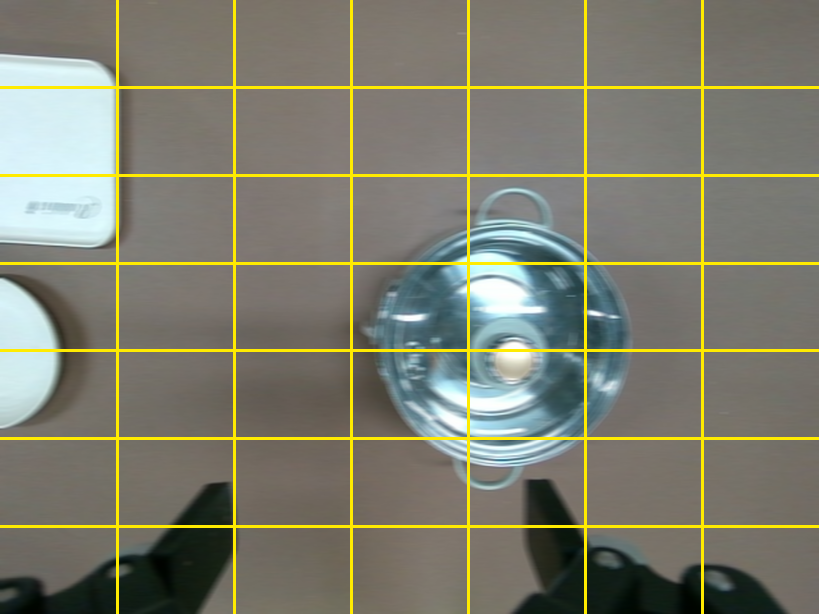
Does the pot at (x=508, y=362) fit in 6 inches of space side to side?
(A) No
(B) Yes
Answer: A
